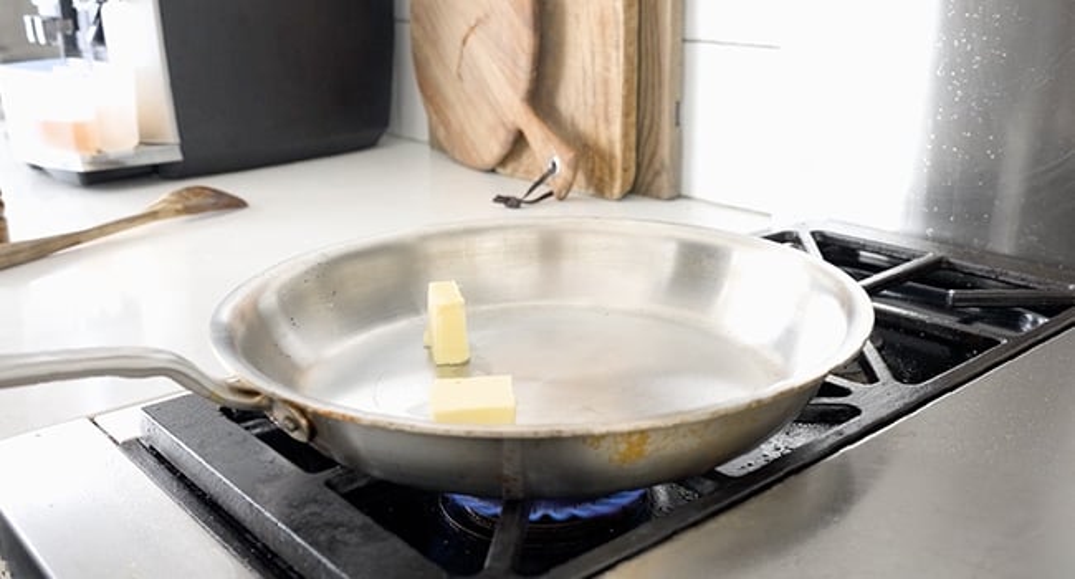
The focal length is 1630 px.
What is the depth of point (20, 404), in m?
0.939
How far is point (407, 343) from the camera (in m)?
0.926
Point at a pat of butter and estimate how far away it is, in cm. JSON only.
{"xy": [473, 399], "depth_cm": 71.1}
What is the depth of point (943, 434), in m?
0.792
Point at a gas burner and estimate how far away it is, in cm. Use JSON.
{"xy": [551, 515], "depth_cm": 73.5}
